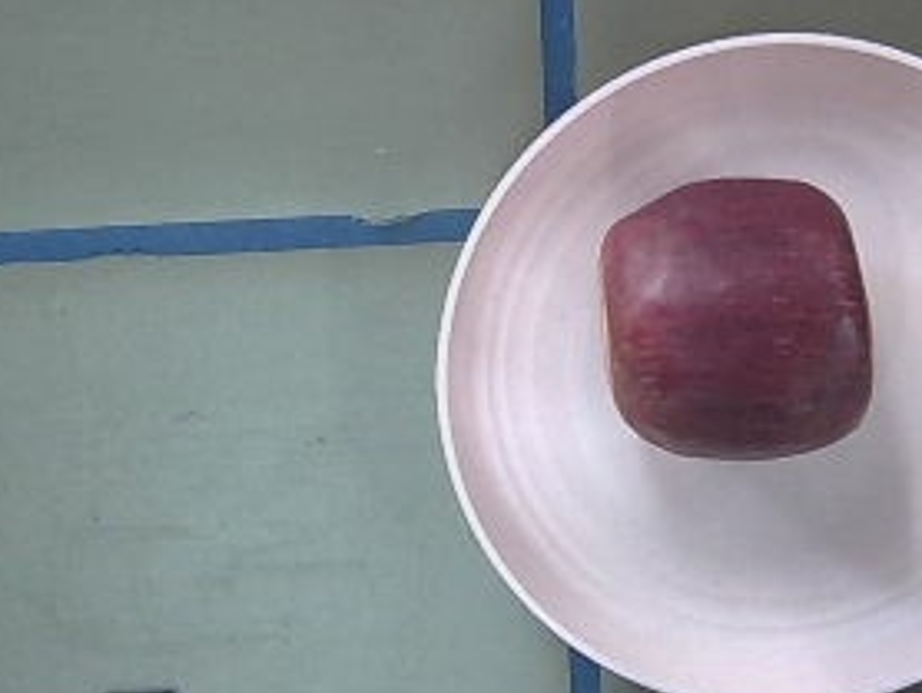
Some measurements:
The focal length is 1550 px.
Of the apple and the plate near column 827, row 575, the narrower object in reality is the apple.
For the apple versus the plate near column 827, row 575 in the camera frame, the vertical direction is up.
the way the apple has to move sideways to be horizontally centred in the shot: left.
